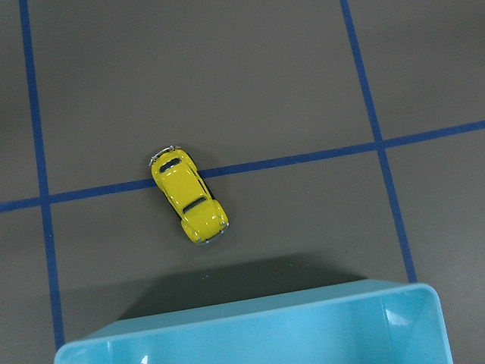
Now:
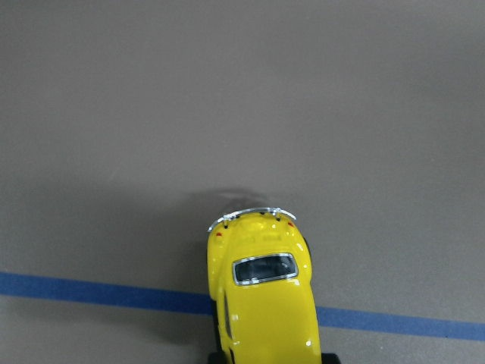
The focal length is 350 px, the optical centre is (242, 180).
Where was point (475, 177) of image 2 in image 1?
[287, 88]
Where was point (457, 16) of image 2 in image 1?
[254, 23]
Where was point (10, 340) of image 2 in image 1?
[108, 212]
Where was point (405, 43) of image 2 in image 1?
[234, 43]
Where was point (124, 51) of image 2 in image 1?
[118, 89]
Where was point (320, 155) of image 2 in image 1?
[211, 102]
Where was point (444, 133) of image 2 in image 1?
[265, 75]
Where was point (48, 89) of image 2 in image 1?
[94, 114]
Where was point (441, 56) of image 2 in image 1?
[252, 42]
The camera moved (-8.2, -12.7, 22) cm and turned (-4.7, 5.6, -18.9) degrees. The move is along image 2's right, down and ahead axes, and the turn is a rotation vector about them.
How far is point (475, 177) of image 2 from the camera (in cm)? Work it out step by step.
In image 1: (287, 88)
Lens distortion: small
Without the rotation = (287, 88) rotated by (4.7, -5.6, 18.9) degrees = (286, 73)
Disparity in x = 286 − 475 = -189 px
Pixels from centre = 286 − 242 = 44 px
Depth = (focal length × move right − pixels from centre × move ahead) / disparity = (350 × (-8.2) − 44 × 22) / (-189) = (-2870 − 968) / (-189) = -3838 / (-189) = 20.3 cm
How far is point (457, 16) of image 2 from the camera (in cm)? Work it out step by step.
In image 1: (254, 23)
Lens distortion: small
Without the rotation = (254, 23) rotated by (4.7, -5.6, 18.9) degrees = (277, -4)
Disparity in x = 277 − 457 = -180 px
Pixels from centre = 277 − 242 = 35 px
Depth = (focal length × move right − pixels from centre × move ahead) / disparity = (350 × (-8.2) − 35 × 22) / (-180) = (-2870 − 770) / (-180) = -3640 / (-180) = 20.2 cm
